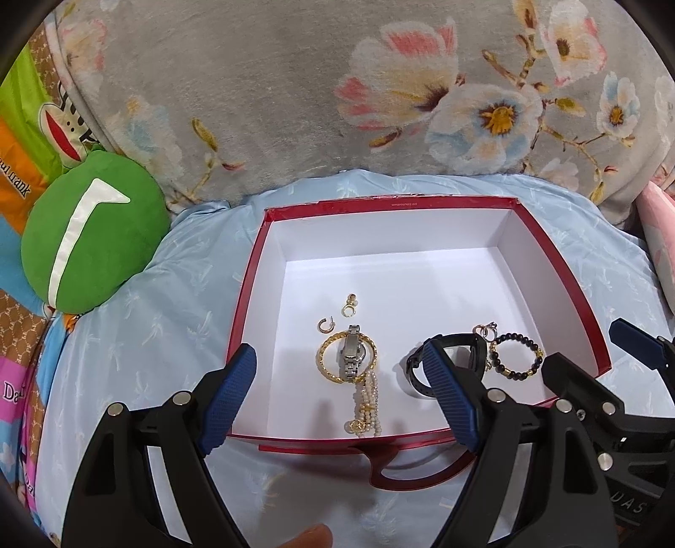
spatial distance pixel x=472, y=315 to the red strap @ x=400, y=484 ... 20.5 cm
the black watch @ x=464, y=340 depth value ... 23.1 cm
closer one (the grey floral blanket @ x=295, y=105, the red strap @ x=400, y=484) ... the red strap
camera-to-pixel x=472, y=315 distance ... 27.3 cm
the silver watch @ x=349, y=354 z distance from camera ... 24.0 cm
pixel x=337, y=105 compared to pixel x=397, y=60, nearer ... pixel x=397, y=60
